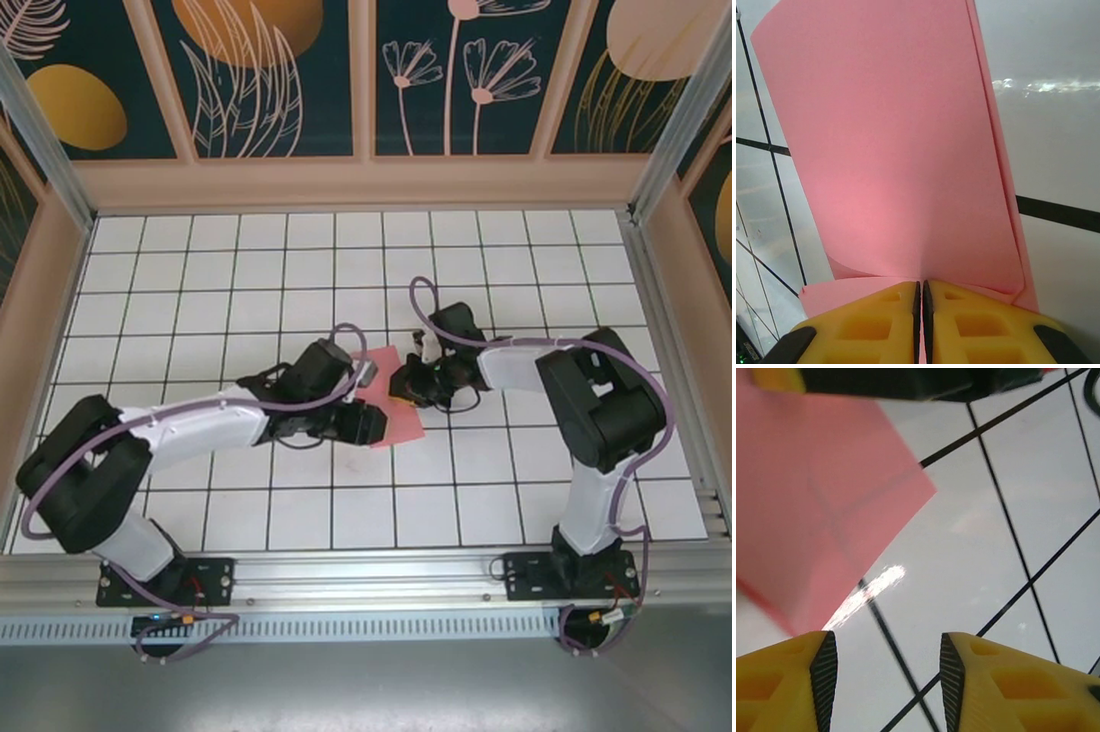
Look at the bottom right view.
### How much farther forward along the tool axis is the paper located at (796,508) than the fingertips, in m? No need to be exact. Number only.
0.06

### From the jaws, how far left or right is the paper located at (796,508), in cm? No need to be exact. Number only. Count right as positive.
-4

